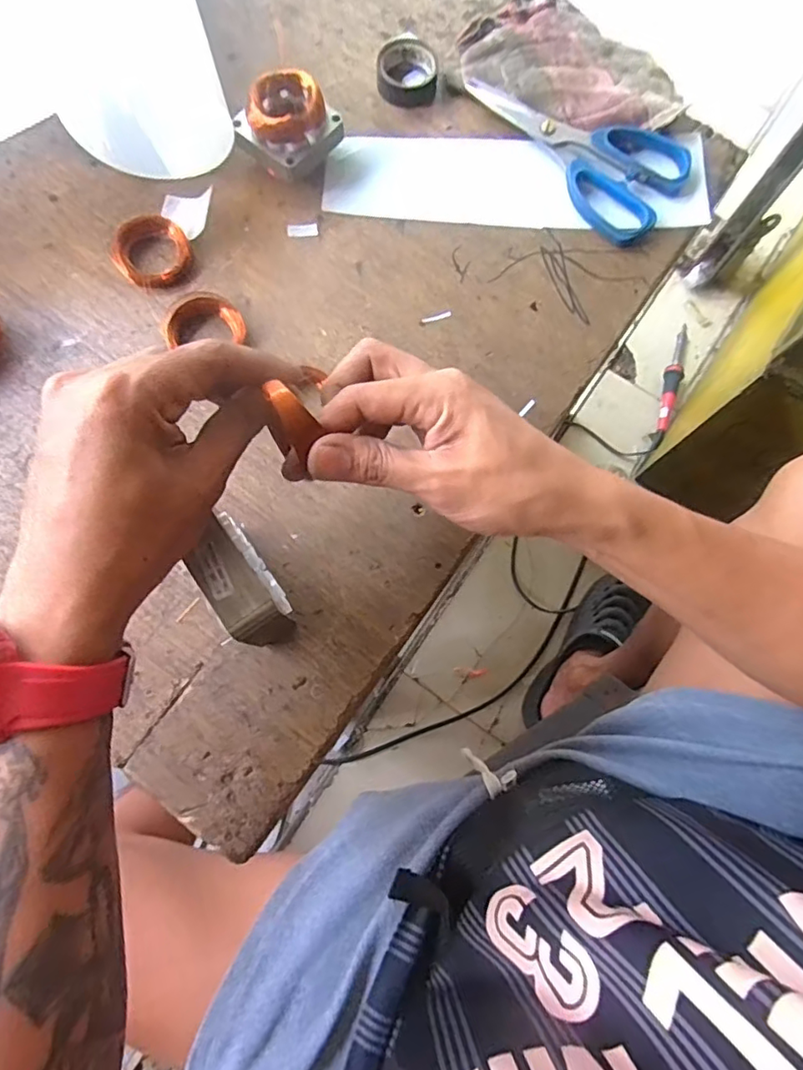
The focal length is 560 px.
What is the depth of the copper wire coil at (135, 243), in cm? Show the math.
Opposite edges: (111, 253), (192, 253)
Real size across the line of sight ≈ 5.6 cm
Size in the image = 192 - 111 = 81 px
Distance from the camera = focal length × real size / size in the image = 560 × 5.6 / 81 = 38.7 cm
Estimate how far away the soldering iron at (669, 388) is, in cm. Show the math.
Opposite edges: (685, 324), (651, 450)
Real size across the line of sight ≈ 21.4 cm
Size in the image = √((685 - 651)² + (450 - 324)²) = 131 px
Distance from the camera = focal length × real size / size in the image = 560 × 21.4 / 131 = 91.5 cm
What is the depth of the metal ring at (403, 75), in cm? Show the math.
Opposite edges: (407, 35), (407, 108)
Real size across the line of sight ≈ 5.7 cm
Size in the image = 108 - 35 = 73 px
Distance from the camera = focal length × real size / size in the image = 560 × 5.7 / 73 = 43.7 cm
